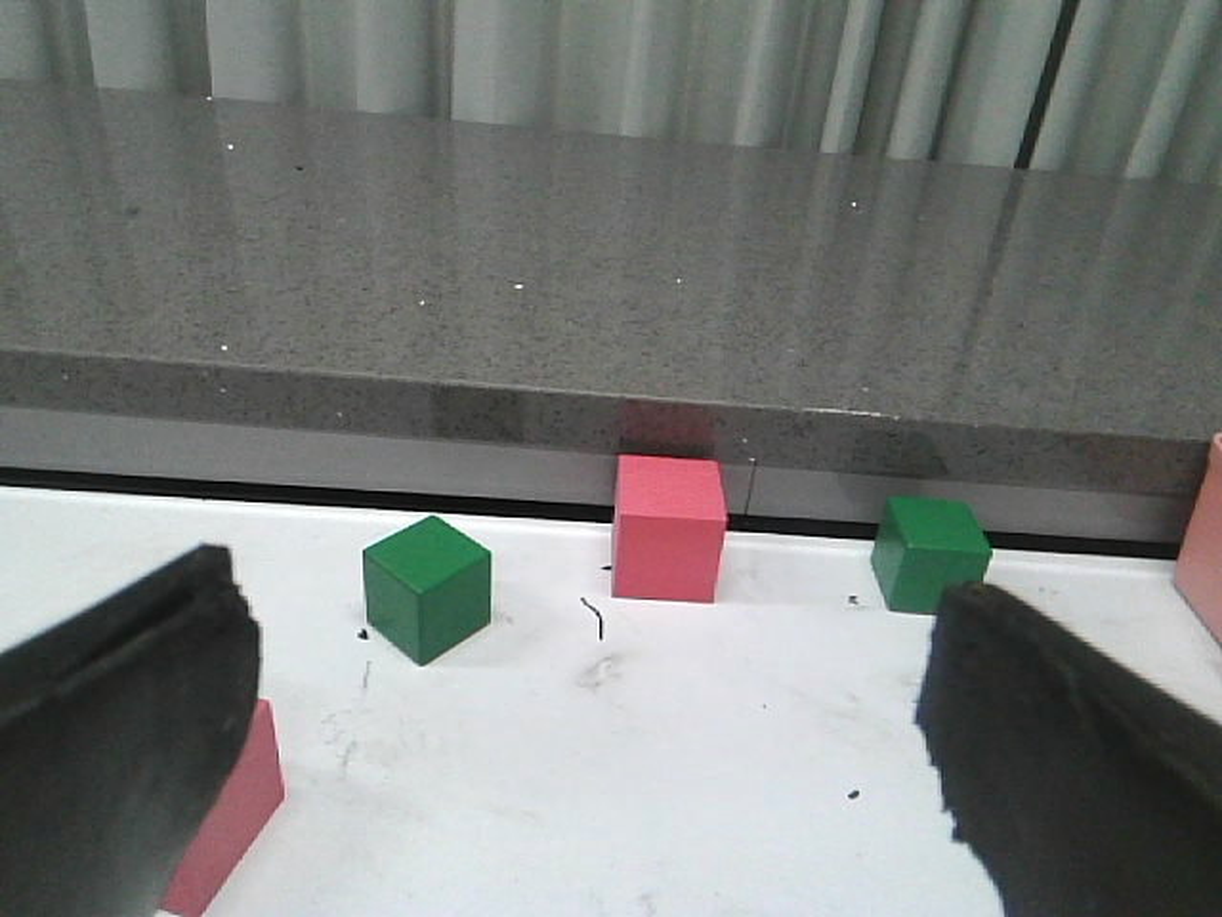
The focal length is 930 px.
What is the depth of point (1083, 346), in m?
0.662
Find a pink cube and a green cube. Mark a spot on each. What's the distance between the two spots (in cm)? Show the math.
Pink cube: at (669, 535), depth ≈ 51.1 cm
Green cube: at (426, 574), depth ≈ 46.7 cm
Gap across the image ≈ 12.4 cm
Depth gap = 51.1 - 46.7 = 4.4 cm
Total distance = √(gap across the image² + depth gap²) = √(12.4² + 4.4²) = 13.2 cm
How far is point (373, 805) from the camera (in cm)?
40.8
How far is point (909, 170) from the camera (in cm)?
105.4
